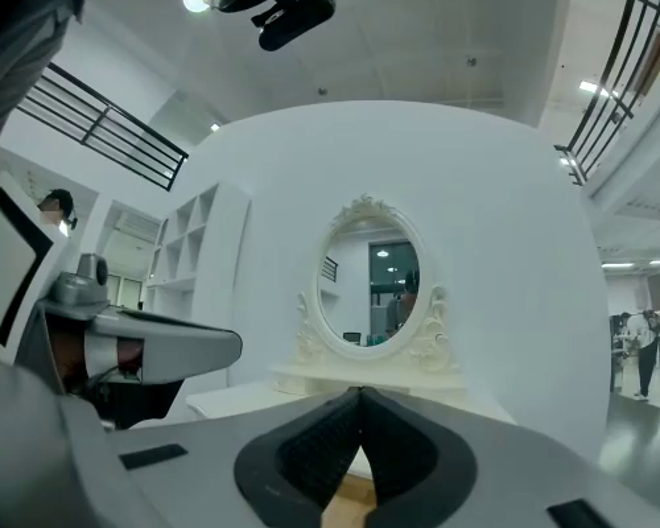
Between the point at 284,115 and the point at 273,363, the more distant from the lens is the point at 284,115.
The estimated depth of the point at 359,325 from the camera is 767 millimetres.
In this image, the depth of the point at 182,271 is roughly 1142 millimetres.
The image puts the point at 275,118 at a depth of 1751 millimetres.
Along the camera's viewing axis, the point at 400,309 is 713 millimetres out.
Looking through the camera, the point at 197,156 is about 2454 millimetres away.
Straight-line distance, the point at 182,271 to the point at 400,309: 1278 millimetres.
